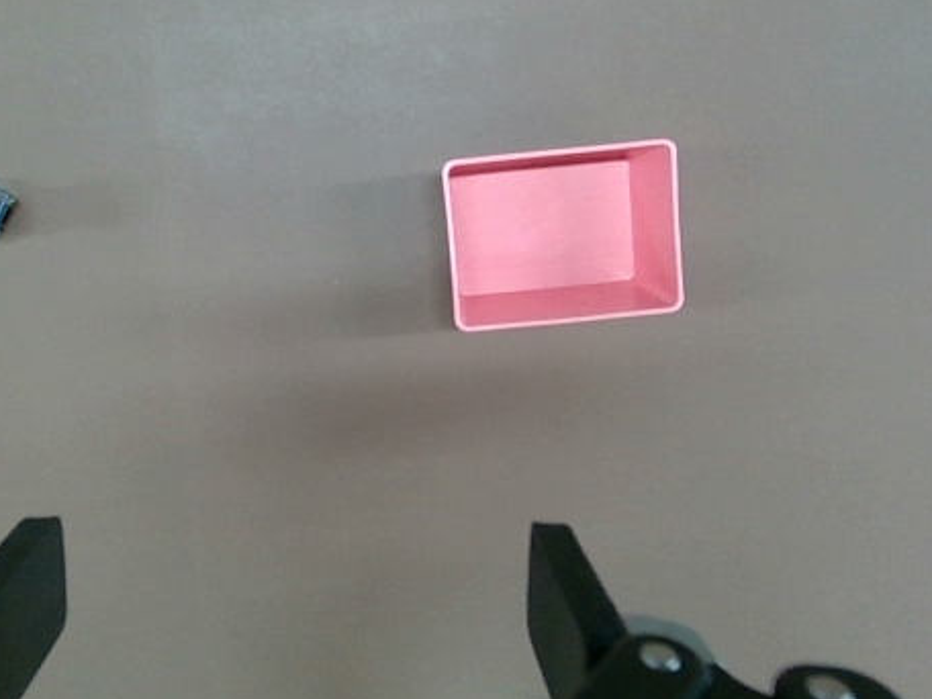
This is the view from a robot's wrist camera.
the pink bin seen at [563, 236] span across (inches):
6.0
